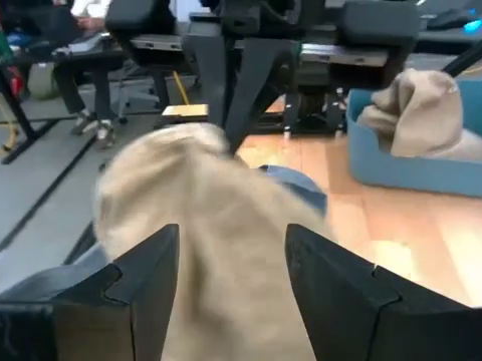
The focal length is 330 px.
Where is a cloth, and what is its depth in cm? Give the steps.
Location: (413, 114)
Edge pixels: (427, 157), (432, 72)
Apparent size = sqrt((432 - 427)^2 + (157 - 72)^2) = 85 px
Actual size ≈ 11.8 cm
Depth = focal length * actual size / apparent size = 330 * 11.8 / 85 = 45.8 cm
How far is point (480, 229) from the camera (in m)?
0.441
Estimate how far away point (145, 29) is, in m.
0.227
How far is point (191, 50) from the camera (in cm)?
21.1
